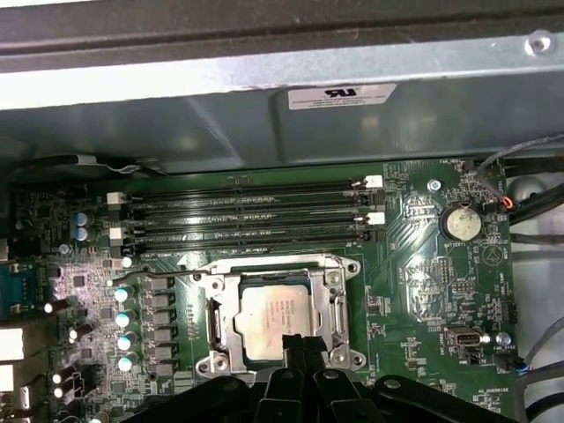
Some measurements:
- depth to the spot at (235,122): 120 mm
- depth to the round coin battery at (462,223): 203 mm
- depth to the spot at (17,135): 132 mm
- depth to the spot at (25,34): 64 mm
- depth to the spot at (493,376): 208 mm
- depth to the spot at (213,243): 212 mm
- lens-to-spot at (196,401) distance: 96 mm
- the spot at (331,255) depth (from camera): 206 mm
